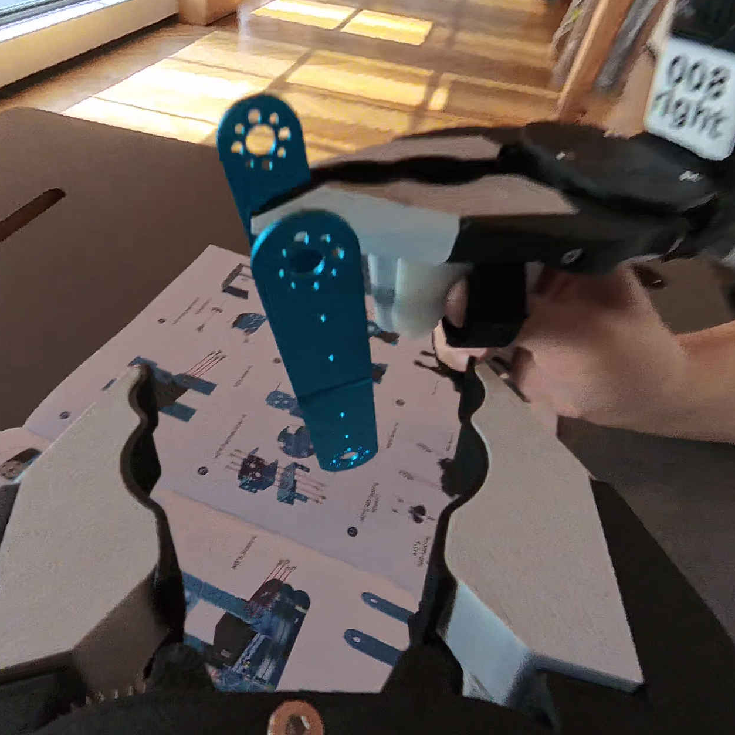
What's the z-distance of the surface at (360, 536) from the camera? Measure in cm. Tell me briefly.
The surface at (360, 536) sits about 23.3 centimetres away.
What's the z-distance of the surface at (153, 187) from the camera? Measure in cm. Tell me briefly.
The surface at (153, 187) sits about 44.6 centimetres away.
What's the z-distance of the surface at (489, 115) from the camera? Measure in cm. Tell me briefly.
The surface at (489, 115) sits about 432.1 centimetres away.
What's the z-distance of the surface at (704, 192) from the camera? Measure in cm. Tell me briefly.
The surface at (704, 192) sits about 17.5 centimetres away.
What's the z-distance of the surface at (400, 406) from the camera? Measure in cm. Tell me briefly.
The surface at (400, 406) sits about 30.1 centimetres away.
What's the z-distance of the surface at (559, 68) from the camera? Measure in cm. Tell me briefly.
The surface at (559, 68) sits about 520.7 centimetres away.
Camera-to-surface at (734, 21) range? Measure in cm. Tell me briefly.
It's roughly 16.5 centimetres from the lens.
